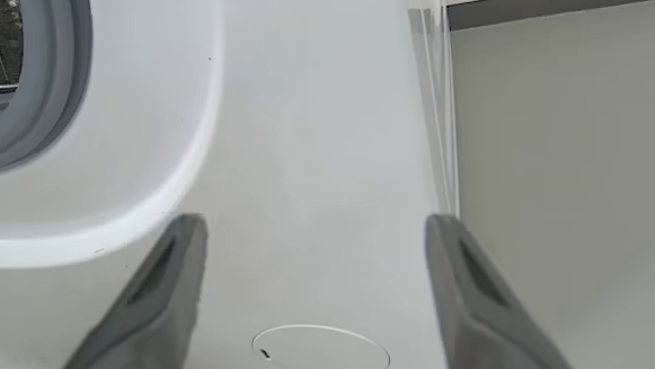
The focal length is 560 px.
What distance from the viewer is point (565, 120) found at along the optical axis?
2.271 feet

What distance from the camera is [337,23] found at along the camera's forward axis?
22.7 cm

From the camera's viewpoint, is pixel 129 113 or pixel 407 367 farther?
pixel 407 367

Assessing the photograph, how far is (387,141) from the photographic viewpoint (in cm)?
27.2

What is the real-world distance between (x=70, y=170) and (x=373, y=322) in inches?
9.23

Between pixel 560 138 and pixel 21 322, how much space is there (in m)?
0.614

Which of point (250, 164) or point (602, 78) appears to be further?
point (602, 78)

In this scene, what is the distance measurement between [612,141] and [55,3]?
1.984ft

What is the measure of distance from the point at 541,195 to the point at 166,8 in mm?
495

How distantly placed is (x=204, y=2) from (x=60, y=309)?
1.094 ft

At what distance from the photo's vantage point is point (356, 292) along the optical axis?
1.243 feet

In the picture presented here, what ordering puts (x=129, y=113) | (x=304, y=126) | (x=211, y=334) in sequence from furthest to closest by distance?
1. (x=211, y=334)
2. (x=129, y=113)
3. (x=304, y=126)

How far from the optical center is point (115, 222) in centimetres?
37.2

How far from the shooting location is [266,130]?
0.275 m

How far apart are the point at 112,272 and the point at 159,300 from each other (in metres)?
0.337

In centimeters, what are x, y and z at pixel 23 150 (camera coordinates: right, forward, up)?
(-18.9, 33.5, 2.1)

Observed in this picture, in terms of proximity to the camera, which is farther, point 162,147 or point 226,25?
point 162,147

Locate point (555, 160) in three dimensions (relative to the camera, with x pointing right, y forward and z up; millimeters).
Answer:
(264, 654, 28)

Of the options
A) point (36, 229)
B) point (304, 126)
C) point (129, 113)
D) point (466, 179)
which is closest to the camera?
point (304, 126)

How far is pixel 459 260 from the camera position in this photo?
97 mm

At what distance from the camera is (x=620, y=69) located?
727mm

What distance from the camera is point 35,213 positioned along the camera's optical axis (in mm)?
386

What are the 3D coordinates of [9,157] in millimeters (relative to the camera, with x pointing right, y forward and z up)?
(-202, 342, 17)
